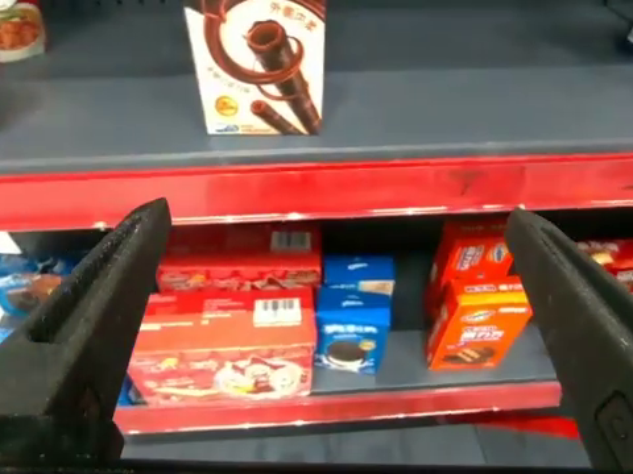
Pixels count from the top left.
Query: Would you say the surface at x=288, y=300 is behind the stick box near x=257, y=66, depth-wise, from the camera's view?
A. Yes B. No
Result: A
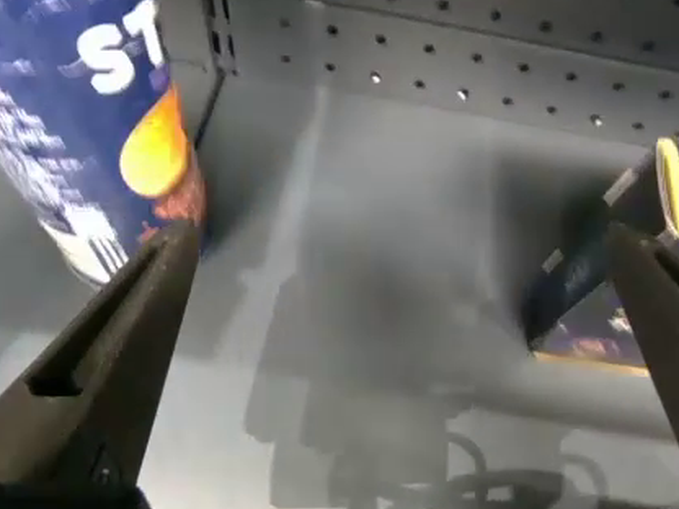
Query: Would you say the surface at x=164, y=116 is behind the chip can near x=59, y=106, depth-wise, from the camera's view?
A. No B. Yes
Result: B
